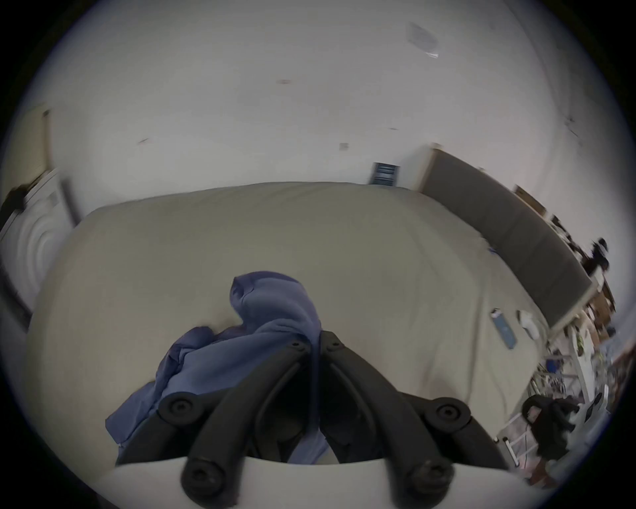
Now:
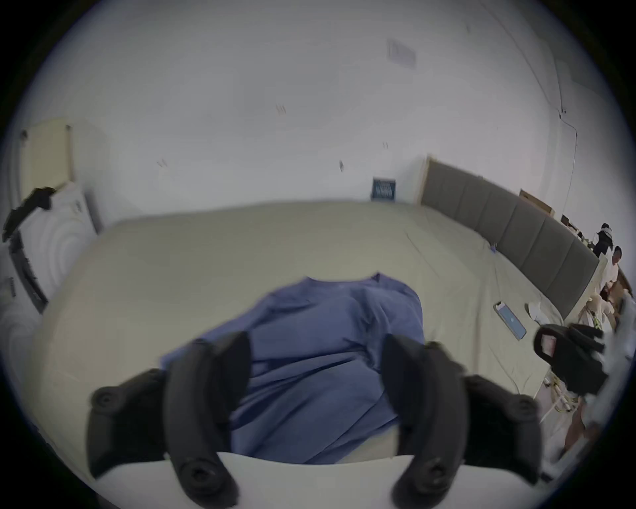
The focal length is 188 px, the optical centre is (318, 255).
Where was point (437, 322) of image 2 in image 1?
[440, 333]
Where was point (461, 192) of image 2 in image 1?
[465, 188]
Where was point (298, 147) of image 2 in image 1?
[297, 123]
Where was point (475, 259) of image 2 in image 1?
[476, 263]
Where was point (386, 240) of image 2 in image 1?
[391, 236]
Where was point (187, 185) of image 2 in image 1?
[170, 163]
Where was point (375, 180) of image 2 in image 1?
[377, 164]
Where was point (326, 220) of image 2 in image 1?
[326, 208]
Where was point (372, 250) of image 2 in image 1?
[378, 248]
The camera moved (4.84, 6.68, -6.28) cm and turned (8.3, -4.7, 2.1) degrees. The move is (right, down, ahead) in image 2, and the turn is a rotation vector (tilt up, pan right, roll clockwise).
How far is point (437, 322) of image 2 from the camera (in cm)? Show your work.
In image 1: (440, 333)
Lens distortion: too large to triangulate
Depth ≈ 35.7 cm
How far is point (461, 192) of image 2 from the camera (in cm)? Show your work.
In image 1: (465, 188)
Lens distortion: too large to triangulate
Depth ≈ 78.7 cm
